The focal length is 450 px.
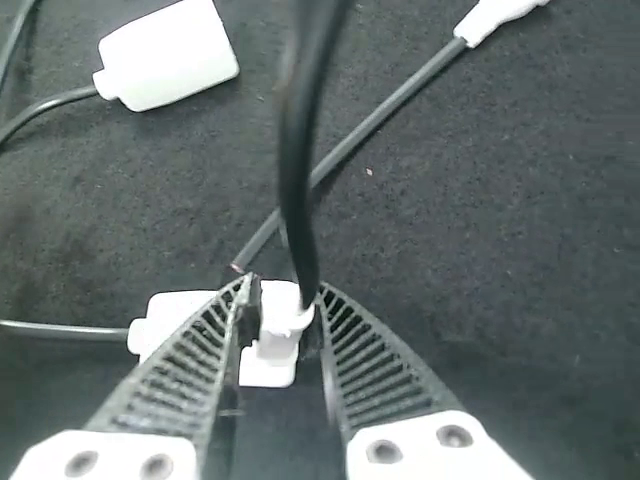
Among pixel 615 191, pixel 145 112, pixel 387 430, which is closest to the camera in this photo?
pixel 387 430

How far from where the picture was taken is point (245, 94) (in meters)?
0.185

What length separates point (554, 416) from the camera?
141 mm

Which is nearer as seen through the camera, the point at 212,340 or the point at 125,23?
the point at 212,340

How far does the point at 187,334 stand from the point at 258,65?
0.126m

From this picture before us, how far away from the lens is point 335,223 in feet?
0.546

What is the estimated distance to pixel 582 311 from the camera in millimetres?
148

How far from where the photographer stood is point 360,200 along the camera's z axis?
0.549ft

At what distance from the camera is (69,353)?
16.6 cm

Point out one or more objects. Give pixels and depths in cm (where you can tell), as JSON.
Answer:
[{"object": "white outlet socket", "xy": [170, 322]}, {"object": "white two-prong plug", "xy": [273, 339], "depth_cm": 12.2}]

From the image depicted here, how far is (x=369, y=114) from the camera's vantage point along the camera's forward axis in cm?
17.6

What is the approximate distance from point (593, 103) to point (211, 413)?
0.165 meters

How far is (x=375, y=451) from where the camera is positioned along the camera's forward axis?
2.99 inches

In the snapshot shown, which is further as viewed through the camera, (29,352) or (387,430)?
(29,352)

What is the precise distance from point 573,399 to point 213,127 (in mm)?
159

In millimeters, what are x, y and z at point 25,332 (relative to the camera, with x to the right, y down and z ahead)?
(-108, 37, 171)

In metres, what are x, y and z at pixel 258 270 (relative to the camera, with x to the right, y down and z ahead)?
(-0.020, 0.014, 0.165)

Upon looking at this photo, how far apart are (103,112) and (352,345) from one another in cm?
15.3
